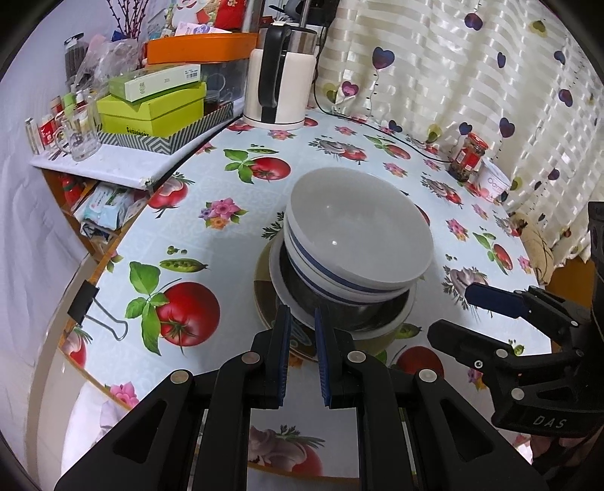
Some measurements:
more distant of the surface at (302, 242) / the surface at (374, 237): surface at (374, 237)
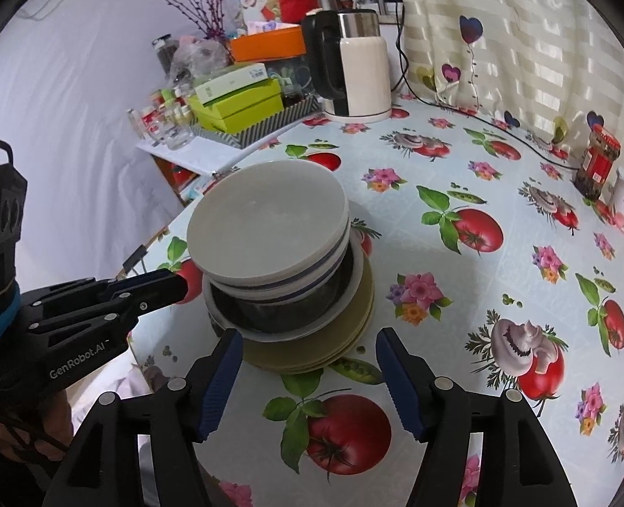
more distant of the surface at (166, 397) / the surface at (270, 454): surface at (270, 454)
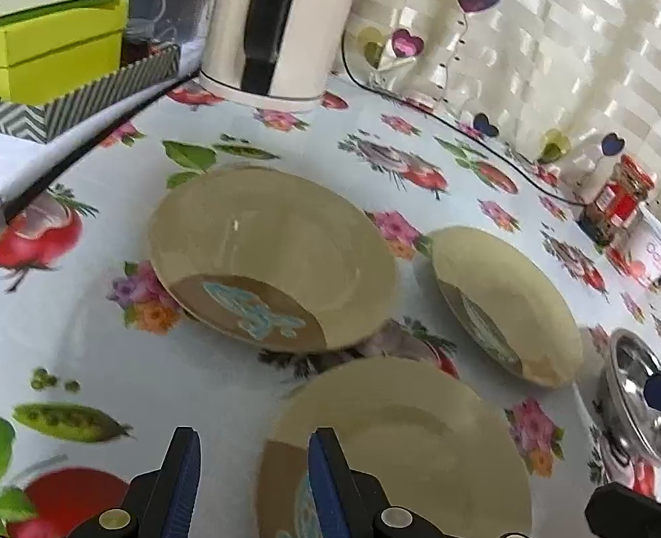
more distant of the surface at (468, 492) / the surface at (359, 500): surface at (468, 492)
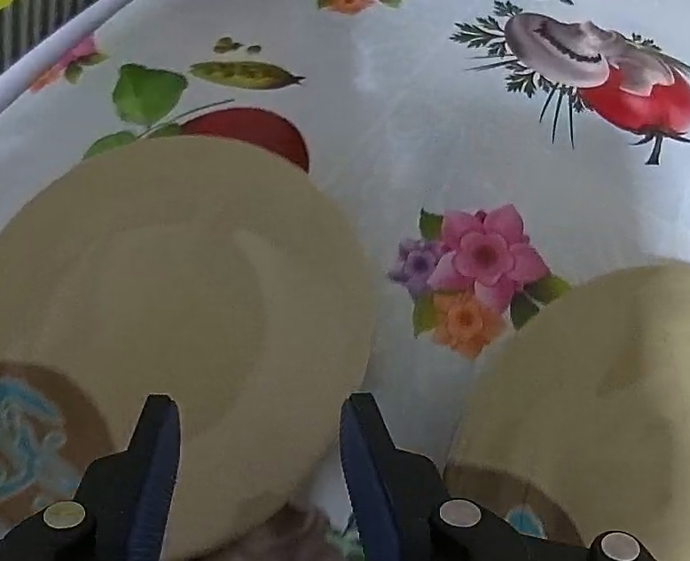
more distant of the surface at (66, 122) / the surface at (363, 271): surface at (66, 122)
